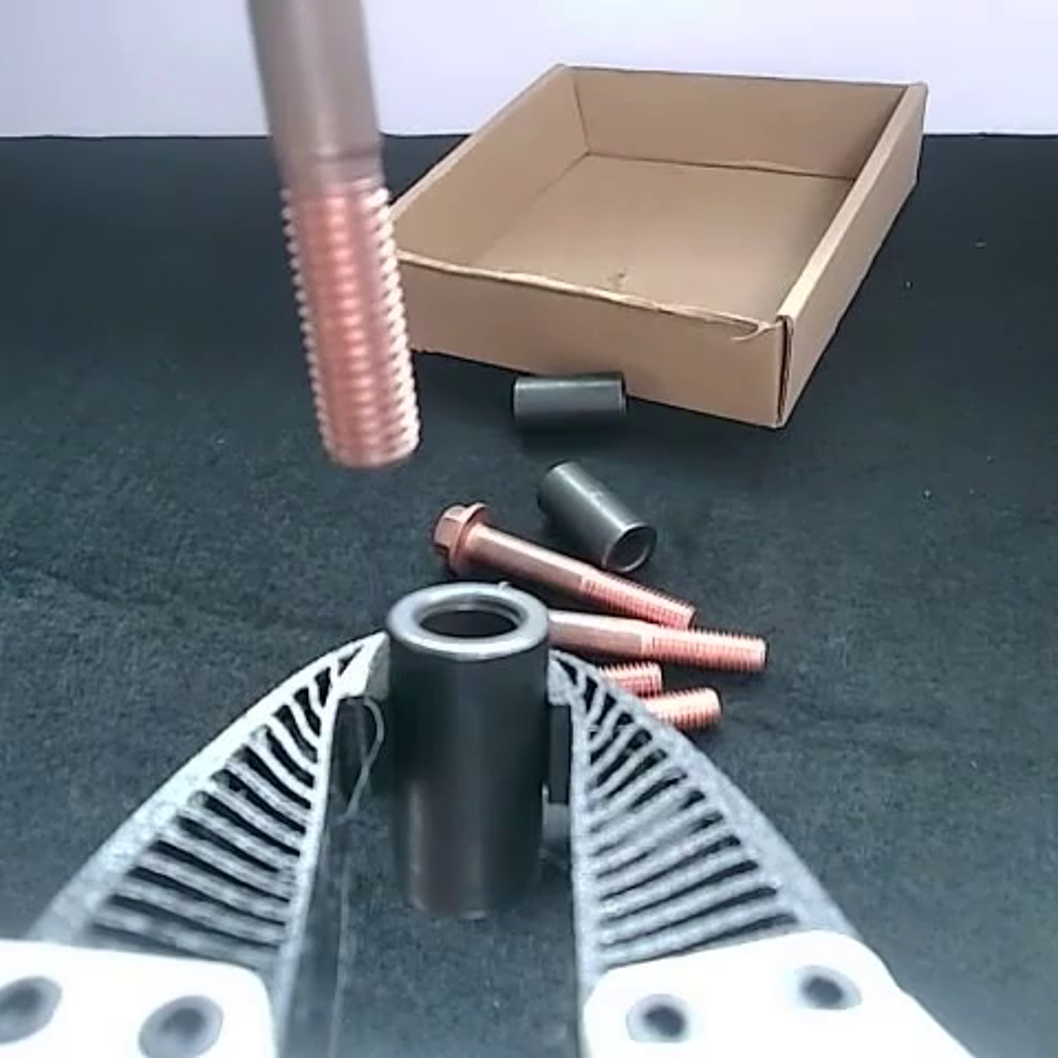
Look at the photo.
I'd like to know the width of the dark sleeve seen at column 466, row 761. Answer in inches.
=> 0.8 inches
